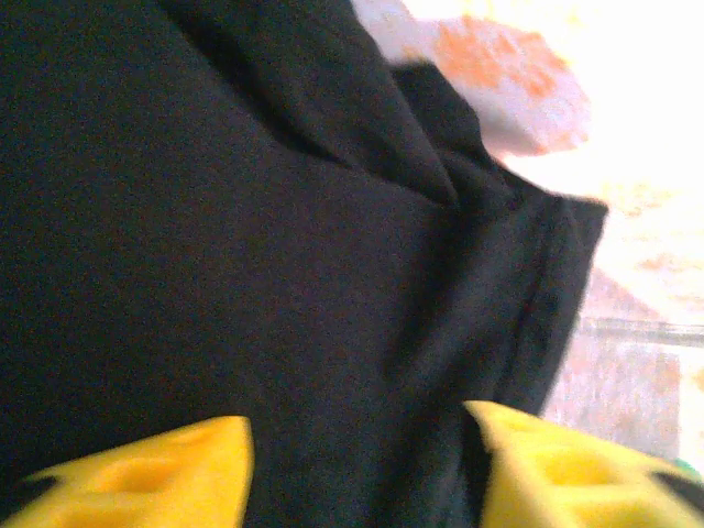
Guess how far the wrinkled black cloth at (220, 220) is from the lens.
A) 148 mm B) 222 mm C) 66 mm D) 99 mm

D)

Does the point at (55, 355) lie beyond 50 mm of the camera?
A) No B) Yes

B)

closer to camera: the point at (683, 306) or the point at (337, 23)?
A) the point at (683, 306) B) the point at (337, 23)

B)

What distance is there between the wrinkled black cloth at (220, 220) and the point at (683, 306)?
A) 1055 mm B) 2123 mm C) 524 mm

C)

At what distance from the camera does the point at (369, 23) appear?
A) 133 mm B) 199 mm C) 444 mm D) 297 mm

A)

